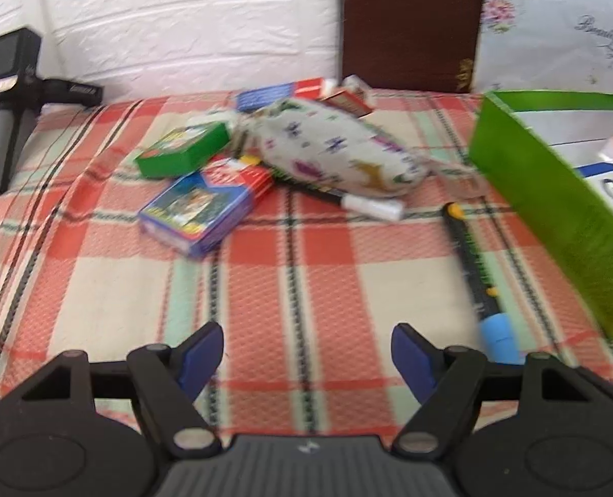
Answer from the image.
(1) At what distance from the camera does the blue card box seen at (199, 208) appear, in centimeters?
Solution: 25.4 cm
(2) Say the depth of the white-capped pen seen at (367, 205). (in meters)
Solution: 0.260 m
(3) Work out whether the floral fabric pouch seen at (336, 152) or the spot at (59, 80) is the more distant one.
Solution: The spot at (59, 80)
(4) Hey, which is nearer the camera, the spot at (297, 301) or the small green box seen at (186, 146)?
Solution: The spot at (297, 301)
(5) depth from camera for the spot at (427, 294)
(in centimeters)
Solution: 22.4 cm
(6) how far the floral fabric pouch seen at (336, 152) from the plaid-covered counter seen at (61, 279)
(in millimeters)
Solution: 208 mm
